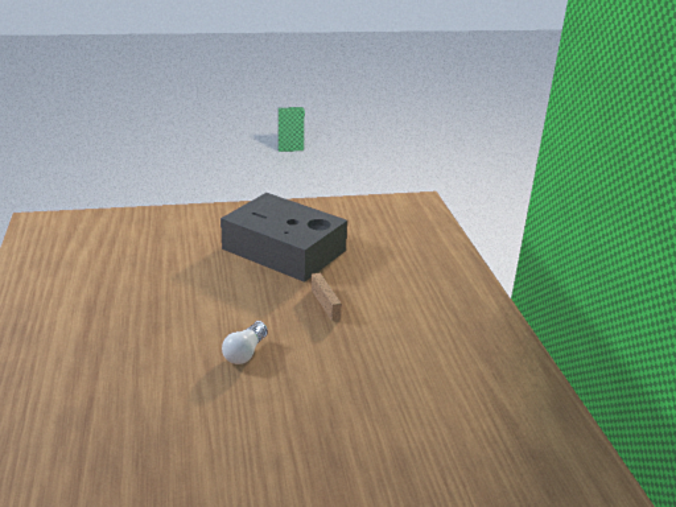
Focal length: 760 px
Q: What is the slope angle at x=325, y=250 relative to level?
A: 90 deg.
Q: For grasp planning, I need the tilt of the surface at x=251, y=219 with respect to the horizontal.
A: 1 deg.
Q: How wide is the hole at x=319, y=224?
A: 4 cm.
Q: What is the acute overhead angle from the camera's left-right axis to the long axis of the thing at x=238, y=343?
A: 59 deg.
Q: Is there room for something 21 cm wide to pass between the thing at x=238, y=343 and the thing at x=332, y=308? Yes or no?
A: No.
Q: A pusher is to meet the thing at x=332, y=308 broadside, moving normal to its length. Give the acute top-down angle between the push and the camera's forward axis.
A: 68 deg.
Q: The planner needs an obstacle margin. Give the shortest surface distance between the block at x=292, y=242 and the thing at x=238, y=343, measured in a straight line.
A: 17 cm.
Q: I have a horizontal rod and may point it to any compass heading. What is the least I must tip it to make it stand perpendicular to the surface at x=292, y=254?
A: 1 deg.
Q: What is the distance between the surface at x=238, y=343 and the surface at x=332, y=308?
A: 17 cm.
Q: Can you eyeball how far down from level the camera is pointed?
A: 31 deg.
